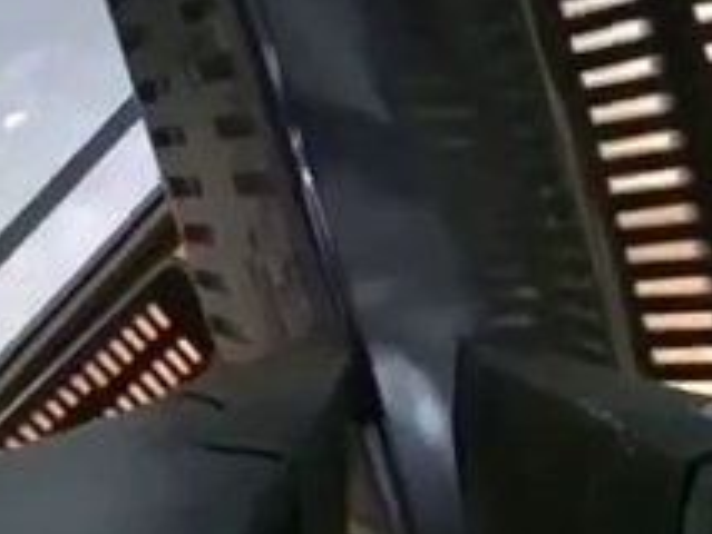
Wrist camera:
Which has the larger depth value, point (596, 375) or point (245, 85)? point (245, 85)
Which has the larger depth value, point (182, 435) or point (566, 318)? point (566, 318)
Which has the larger depth value, point (295, 392) or point (396, 261)? point (396, 261)
